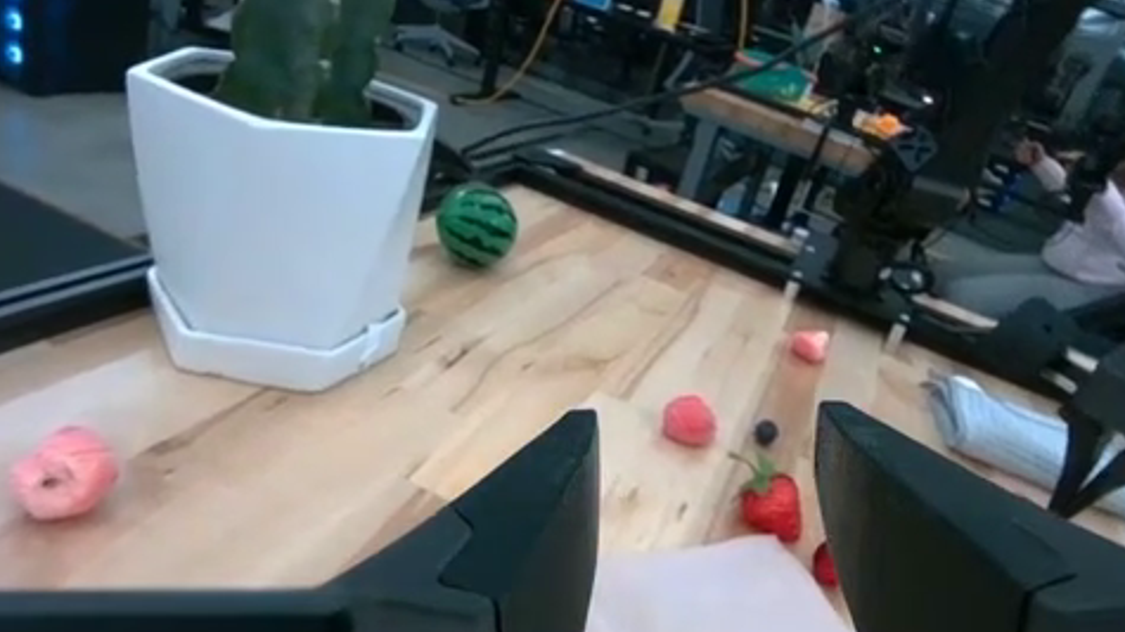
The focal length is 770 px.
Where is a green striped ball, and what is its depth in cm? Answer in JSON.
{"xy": [474, 216], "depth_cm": 57.1}
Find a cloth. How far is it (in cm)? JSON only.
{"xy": [995, 431], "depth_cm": 56.2}
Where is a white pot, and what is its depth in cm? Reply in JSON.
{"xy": [280, 202], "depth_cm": 34.2}
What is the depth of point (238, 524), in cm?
30.6
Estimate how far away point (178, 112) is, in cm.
32.6
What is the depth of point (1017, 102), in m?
0.621
